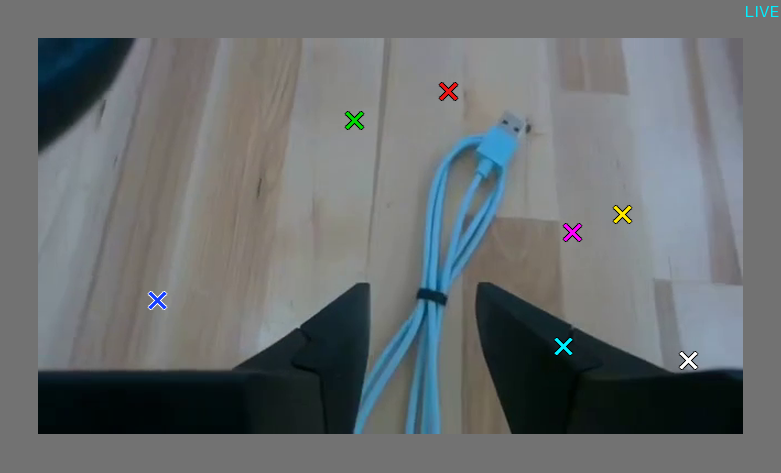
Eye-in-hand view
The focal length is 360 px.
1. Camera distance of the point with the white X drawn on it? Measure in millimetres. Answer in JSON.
{"estimate_mm": 157}
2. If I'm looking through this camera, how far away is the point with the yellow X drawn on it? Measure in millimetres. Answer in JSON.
{"estimate_mm": 173}
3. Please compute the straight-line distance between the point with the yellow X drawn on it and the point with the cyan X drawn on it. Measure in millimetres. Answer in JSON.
{"estimate_mm": 138}
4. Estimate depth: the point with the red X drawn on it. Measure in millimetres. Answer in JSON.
{"estimate_mm": 187}
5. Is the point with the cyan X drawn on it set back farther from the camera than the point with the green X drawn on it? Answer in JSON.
{"estimate": false}
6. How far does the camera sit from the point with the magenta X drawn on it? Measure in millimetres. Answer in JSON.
{"estimate_mm": 170}
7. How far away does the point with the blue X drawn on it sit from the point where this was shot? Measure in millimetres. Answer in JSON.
{"estimate_mm": 156}
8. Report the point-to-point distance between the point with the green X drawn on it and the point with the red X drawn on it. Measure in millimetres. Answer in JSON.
{"estimate_mm": 53}
